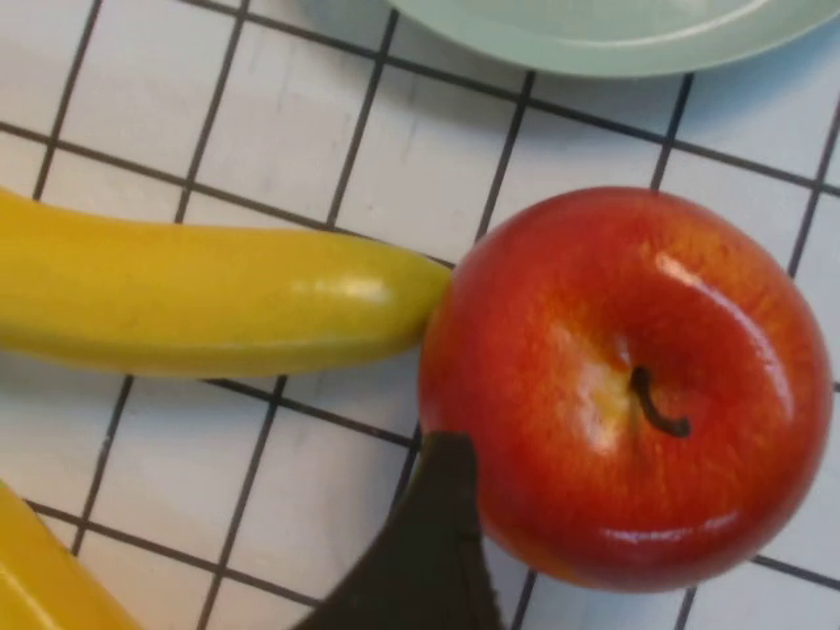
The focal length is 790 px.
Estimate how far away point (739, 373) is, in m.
0.147
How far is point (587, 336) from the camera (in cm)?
15.0
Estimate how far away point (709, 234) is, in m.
0.154
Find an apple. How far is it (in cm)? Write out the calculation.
Location: (625, 357)
Edge pixels: (519, 212), (736, 563)
Size in pixels = √((736 - 519)² + (563 - 212)²) = 413 px
Real size ≈ 8.0 cm
Depth = focal length × real size / size in pixels = 790 × 8.0 / 413 = 15.3 cm
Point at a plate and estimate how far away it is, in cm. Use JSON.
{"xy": [582, 38], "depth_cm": 22.2}
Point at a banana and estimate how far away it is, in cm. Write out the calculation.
Location: (141, 298)
Edge pixels: (206, 377), (225, 227)
Size in pixels = √((225 - 206)² + (377 - 227)²) = 151 px
Real size ≈ 3.8 cm
Depth = focal length × real size / size in pixels = 790 × 3.8 / 151 = 19.9 cm
